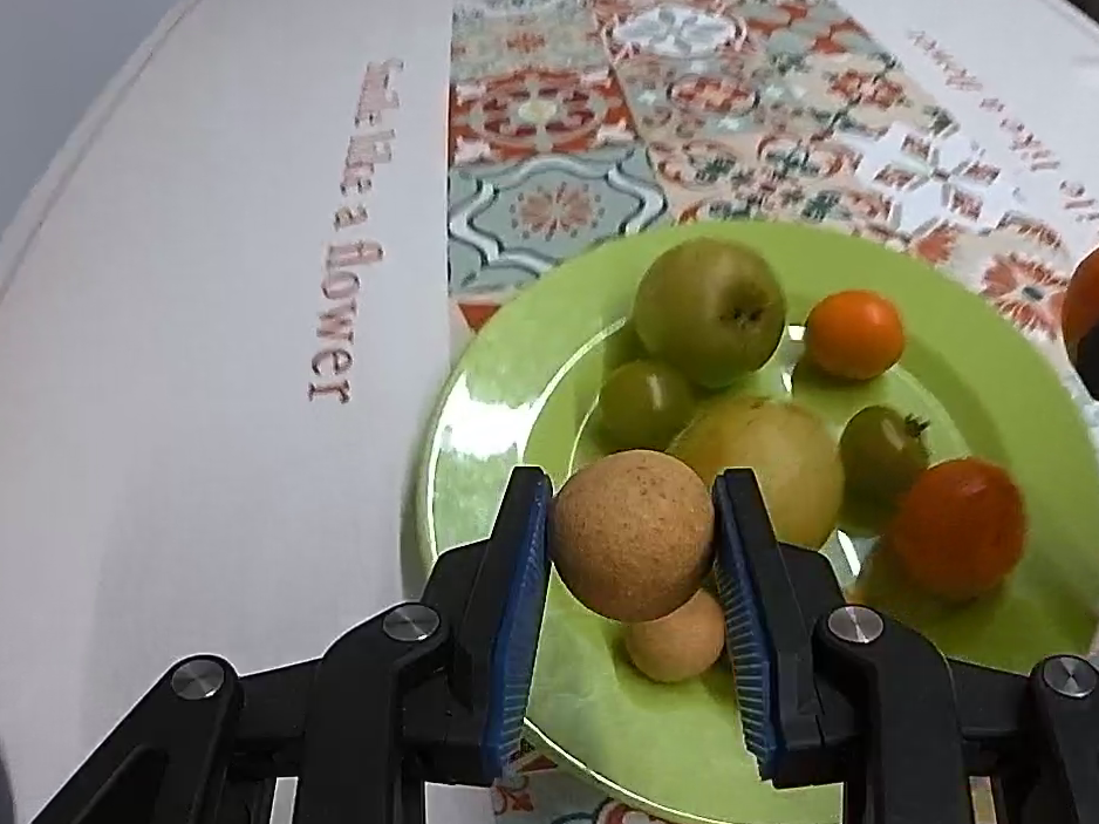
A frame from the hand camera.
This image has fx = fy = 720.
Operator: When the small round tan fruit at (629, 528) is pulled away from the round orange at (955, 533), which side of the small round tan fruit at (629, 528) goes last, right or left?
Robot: right
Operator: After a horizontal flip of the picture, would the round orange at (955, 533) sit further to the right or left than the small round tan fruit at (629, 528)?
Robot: left
